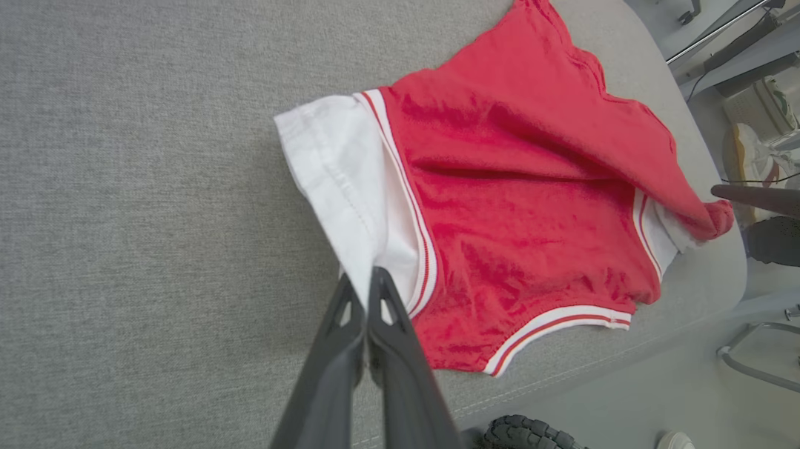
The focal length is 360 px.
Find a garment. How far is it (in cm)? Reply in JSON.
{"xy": [489, 178], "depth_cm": 24.8}
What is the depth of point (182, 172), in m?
0.176
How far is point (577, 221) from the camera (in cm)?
28.7
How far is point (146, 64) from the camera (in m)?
0.180
